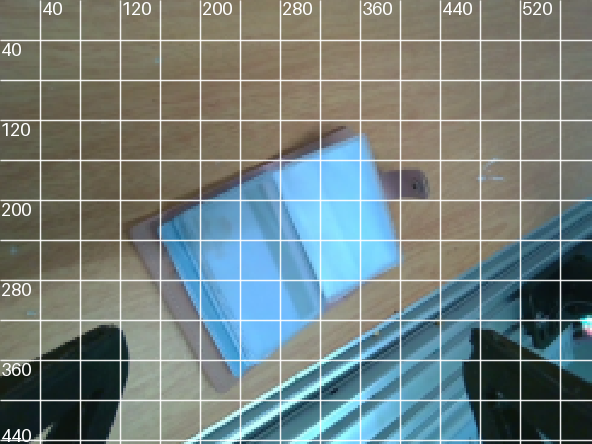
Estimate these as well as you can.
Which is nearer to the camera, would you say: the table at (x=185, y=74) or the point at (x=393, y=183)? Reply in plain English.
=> The table at (x=185, y=74) sits closer.
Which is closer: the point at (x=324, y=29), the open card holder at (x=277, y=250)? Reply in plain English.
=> The open card holder at (x=277, y=250), it seems.
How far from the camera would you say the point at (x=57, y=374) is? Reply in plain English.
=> Close to 0.069 m.
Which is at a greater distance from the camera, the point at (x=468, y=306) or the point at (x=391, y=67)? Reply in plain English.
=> I think the point at (x=468, y=306).
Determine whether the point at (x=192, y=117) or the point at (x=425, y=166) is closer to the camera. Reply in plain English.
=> The point at (x=192, y=117) is closer.
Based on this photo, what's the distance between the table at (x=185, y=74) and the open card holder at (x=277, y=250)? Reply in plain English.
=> Approximately 0.110 m.
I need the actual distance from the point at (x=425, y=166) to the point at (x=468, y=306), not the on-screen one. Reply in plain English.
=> That's roughly 0.137 m.
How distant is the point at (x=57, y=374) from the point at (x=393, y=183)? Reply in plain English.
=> That's roughly 0.231 m.
